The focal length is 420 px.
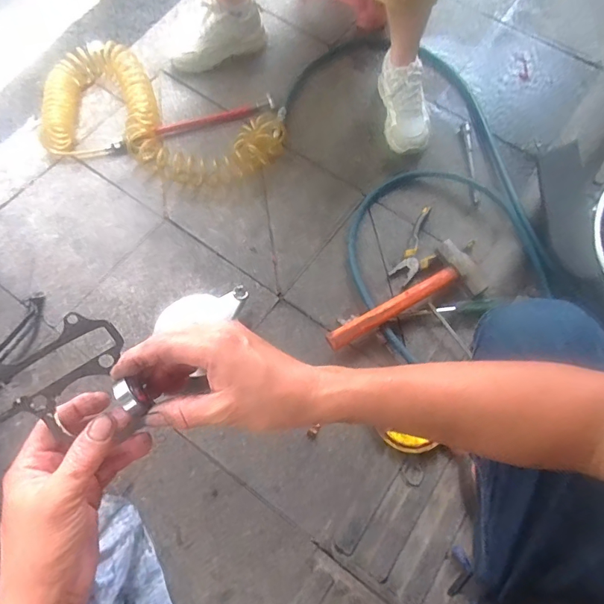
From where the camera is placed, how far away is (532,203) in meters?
0.819

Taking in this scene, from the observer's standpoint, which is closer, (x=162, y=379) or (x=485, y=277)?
(x=162, y=379)

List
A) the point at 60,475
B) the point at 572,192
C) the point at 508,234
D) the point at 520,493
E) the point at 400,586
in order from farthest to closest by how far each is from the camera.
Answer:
the point at 508,234 > the point at 572,192 > the point at 400,586 > the point at 520,493 > the point at 60,475

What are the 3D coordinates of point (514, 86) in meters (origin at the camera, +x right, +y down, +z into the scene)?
(0.476, -0.485, 0.950)

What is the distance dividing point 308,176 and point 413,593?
0.773 metres

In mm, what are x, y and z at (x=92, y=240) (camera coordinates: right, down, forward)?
(-413, -121, 834)

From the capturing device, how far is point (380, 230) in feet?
2.864

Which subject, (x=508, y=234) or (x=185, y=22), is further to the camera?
(x=185, y=22)

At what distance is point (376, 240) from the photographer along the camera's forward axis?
86.2 cm

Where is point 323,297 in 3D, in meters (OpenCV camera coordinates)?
(0.042, -0.009, 0.804)

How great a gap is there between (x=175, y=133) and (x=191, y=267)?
1.079 feet

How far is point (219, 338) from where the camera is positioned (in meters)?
0.298

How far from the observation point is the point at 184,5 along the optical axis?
1047 mm

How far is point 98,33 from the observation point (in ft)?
3.368

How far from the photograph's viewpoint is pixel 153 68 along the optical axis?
39.47 inches

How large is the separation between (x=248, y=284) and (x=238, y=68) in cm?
55.1

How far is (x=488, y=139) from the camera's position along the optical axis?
36.40 inches

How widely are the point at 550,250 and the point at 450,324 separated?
228mm

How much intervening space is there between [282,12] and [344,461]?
3.384ft

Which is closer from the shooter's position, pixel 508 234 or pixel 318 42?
pixel 508 234

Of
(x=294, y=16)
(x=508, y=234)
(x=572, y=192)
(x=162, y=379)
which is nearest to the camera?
(x=162, y=379)

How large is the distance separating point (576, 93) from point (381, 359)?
29.17 inches

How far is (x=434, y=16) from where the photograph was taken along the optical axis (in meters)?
1.023
